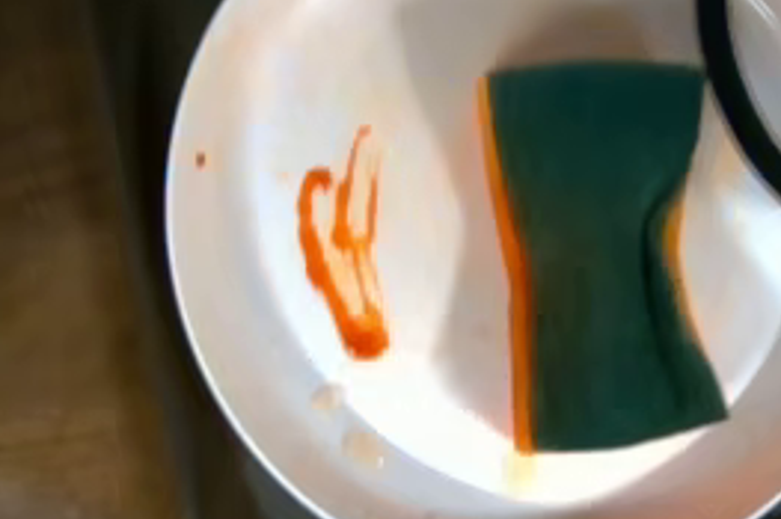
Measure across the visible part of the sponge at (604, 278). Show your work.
Real size ~ 9.1 cm
Endpoints: (589, 59), (617, 450)
Size in the image = sqrt((617 - 589)**2 + (450 - 59)**2) = 392 px
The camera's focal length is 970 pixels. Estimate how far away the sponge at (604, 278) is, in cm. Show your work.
Depth = focal length * real size / size in the image = 970 * 9.1 / 392 = 22.5 cm
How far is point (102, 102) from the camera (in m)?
0.240
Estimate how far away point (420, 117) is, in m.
0.252
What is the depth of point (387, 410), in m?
0.256
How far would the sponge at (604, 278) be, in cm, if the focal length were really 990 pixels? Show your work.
Depth = focal length * real size / size in the image = 990 * 9.1 / 392 = 23.0 cm
